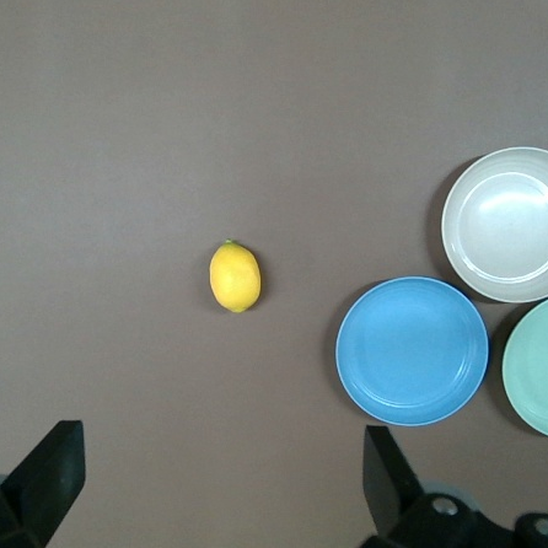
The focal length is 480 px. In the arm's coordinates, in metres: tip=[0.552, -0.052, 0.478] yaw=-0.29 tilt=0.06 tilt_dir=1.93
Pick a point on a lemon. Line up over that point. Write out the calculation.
Lemon: at (235, 278)
Spot straight below the gripper: (260, 300)
Offset right in the image ~ -0.029 m
Offset up in the image ~ 0.034 m
Image right, in the arm's axes = (cos(yaw), sin(yaw)) = (cos(-0.29), sin(-0.29)) = (0.958, -0.286)
Image up, in the arm's axes = (-sin(yaw), cos(yaw)) = (0.286, 0.958)
Move = offset right * image right + offset up * image up = -0.029 * (0.958, -0.286) + 0.034 * (0.286, 0.958) = (-0.018, 0.041) m
New position = tip + move = (0.552, -0.052) + (-0.018, 0.041) = (0.534, -0.011) m
Distance to move = sqrt((-0.018)**2 + 0.041**2) = 0.045 m
Lined up already (within 0.02 m)? 0.045 >= 0.02, so no
